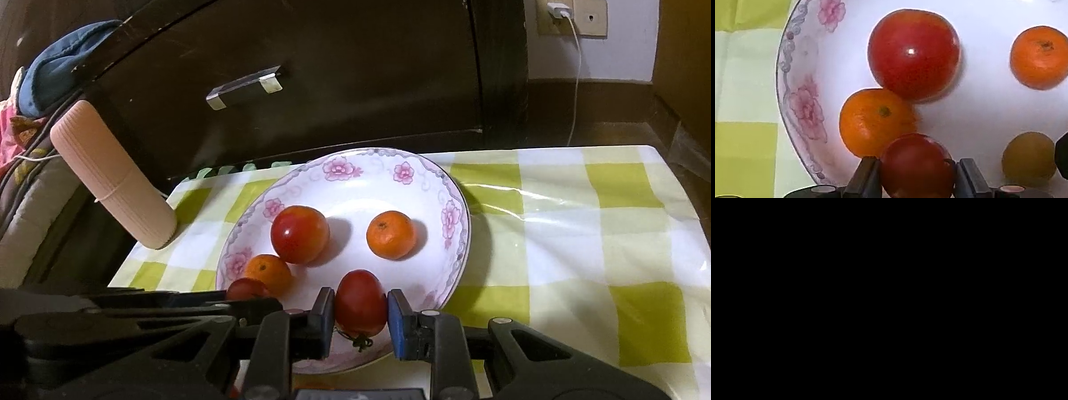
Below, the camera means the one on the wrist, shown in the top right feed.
**Question:** Wider than 20 millimetres? I mean the large tomato @ (913, 55). (yes/no)
**Answer:** Yes

**Question:** Would you mind estimating how wide the orange @ (1041, 57) is?
**Answer:** ~34 millimetres

**Question:** Estimate how far the orange @ (1041, 57) lies from the large tomato @ (913, 55) in the physical scene.
**Answer:** ~66 millimetres

